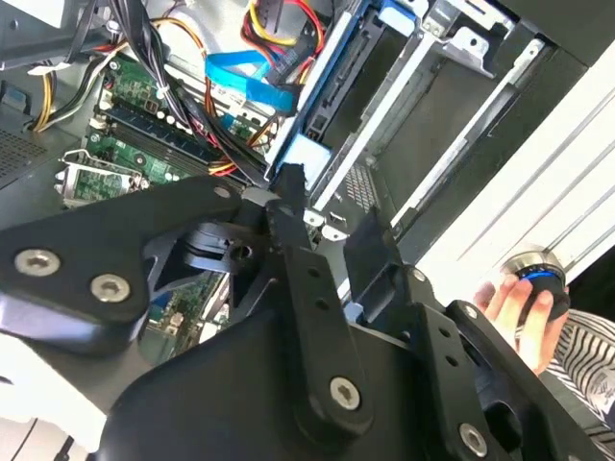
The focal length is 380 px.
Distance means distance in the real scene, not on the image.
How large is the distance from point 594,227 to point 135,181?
484 mm

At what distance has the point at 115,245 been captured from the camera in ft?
0.241

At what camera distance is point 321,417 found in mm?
57

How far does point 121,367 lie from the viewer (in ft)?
0.207

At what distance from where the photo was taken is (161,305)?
43.7cm

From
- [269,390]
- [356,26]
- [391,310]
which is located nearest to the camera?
[269,390]

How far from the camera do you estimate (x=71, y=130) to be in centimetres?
35.9

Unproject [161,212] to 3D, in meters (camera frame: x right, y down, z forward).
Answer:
(-0.033, -0.004, 0.088)

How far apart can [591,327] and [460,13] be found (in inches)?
26.61

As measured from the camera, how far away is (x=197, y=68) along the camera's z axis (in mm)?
329

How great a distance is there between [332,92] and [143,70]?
20.8cm

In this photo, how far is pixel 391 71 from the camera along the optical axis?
7.47 inches

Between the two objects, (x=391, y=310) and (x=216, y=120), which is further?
(x=216, y=120)

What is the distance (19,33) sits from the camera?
0.205 m

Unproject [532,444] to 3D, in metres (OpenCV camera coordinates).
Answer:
(0.048, 0.045, 0.079)

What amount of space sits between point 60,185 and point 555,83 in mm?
384

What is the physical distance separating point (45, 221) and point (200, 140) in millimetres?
249

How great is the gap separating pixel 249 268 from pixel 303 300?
32 mm

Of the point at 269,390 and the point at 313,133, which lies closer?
the point at 269,390

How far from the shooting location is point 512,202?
1.303 feet

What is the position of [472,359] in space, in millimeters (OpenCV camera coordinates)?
(46, 36, 104)

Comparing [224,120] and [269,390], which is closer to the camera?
[269,390]

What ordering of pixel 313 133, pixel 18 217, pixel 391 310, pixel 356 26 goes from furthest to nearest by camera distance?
pixel 18 217
pixel 313 133
pixel 356 26
pixel 391 310
